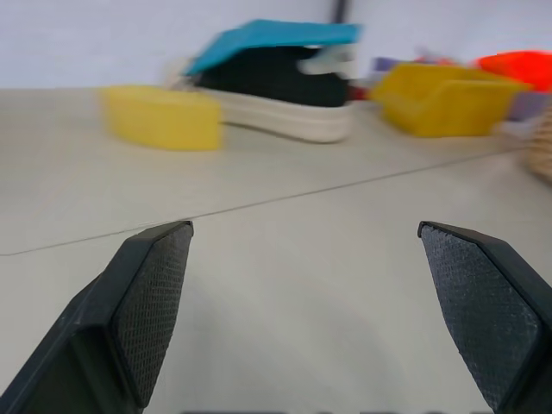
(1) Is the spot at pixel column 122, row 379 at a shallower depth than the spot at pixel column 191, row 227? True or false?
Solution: true
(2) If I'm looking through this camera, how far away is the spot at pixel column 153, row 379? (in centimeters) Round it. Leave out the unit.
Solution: 7
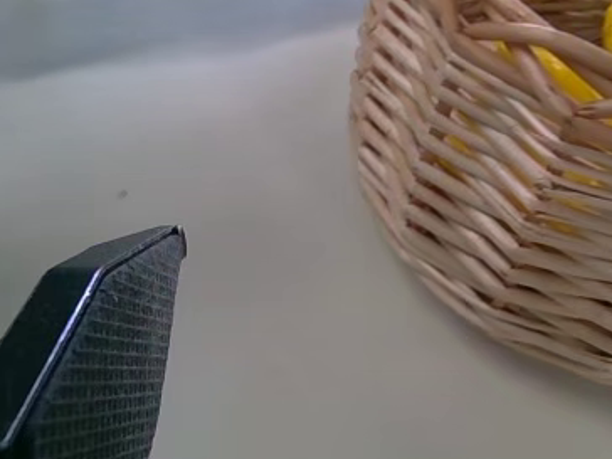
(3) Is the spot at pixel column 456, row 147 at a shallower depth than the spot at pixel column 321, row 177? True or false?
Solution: true
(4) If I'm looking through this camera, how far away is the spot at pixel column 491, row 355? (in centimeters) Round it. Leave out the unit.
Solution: 22
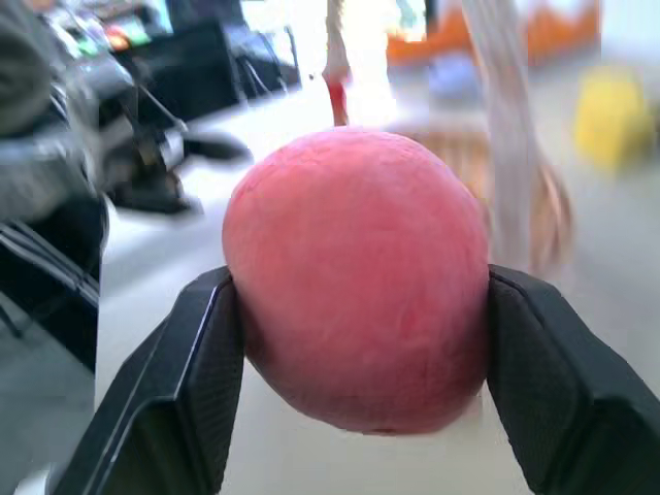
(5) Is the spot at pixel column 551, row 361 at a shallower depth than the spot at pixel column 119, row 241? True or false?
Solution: true
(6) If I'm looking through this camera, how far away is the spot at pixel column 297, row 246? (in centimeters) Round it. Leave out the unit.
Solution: 8
